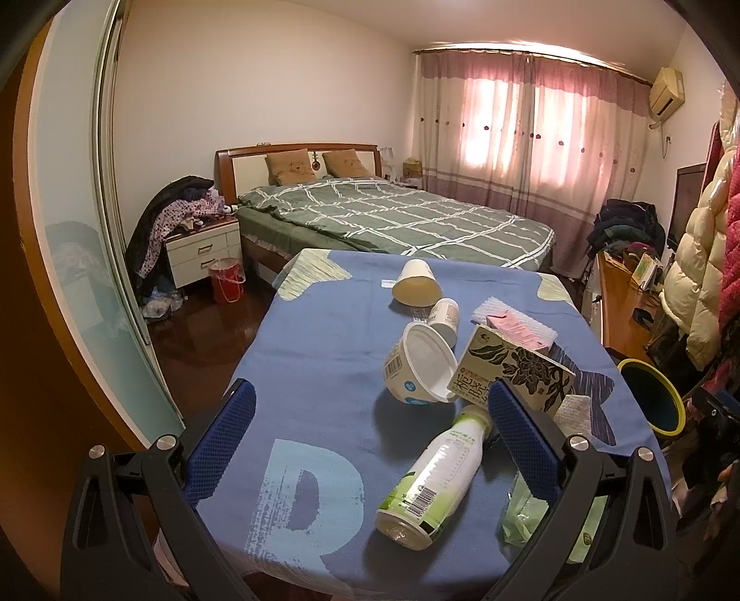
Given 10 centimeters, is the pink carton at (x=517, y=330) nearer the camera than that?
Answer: Nope.
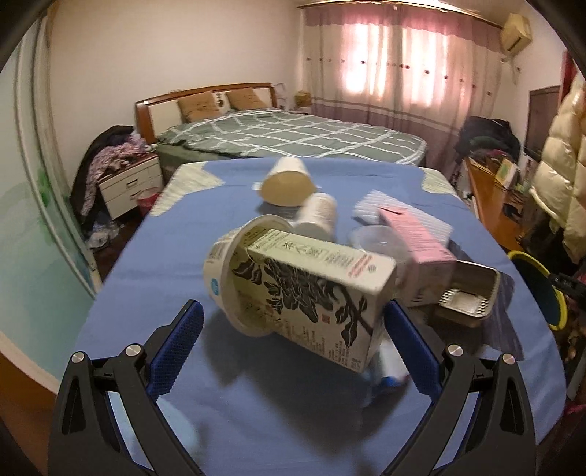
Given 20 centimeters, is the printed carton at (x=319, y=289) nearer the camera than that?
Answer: Yep.
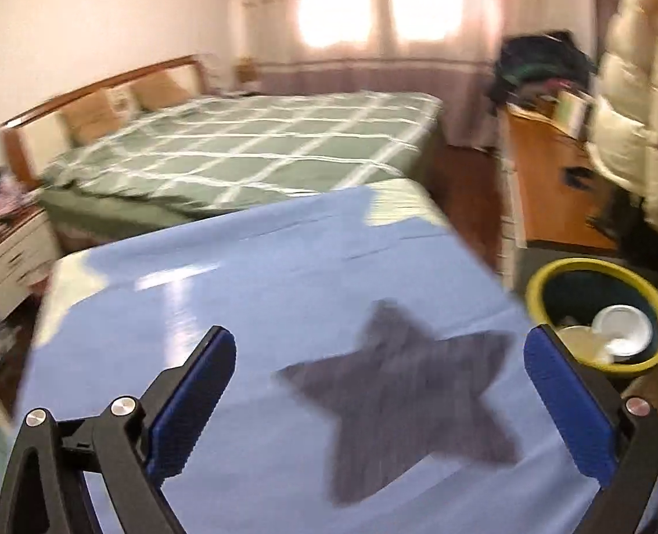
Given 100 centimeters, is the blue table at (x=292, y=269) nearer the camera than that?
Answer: Yep.
